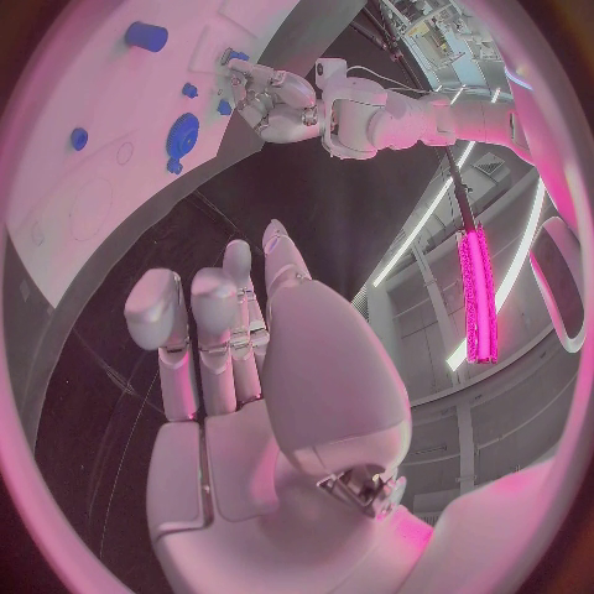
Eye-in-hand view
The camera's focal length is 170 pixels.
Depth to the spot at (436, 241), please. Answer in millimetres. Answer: 2469 mm
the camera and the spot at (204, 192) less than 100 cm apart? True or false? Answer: true
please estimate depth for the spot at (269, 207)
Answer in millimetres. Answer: 979 mm
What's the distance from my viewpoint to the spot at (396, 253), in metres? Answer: 2.24 m
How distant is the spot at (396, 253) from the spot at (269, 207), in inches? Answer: 85 in
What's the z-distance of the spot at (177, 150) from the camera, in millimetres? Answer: 177 mm
